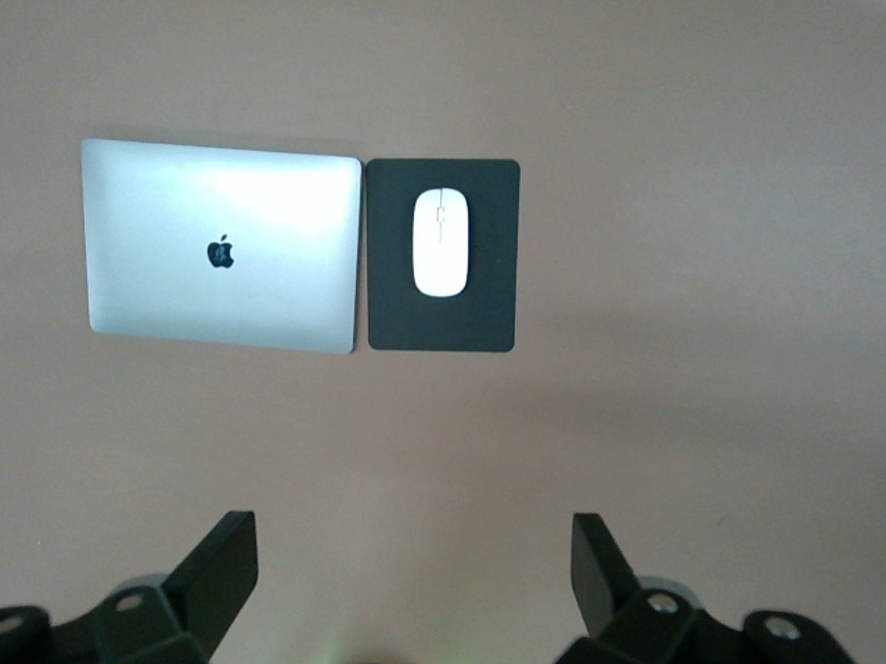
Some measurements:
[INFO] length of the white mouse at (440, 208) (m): 0.11
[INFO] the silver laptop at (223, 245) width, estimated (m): 0.21
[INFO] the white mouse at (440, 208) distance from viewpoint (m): 0.56
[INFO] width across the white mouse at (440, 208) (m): 0.06
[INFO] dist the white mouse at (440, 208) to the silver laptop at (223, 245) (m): 0.24
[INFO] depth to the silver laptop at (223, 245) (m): 0.58
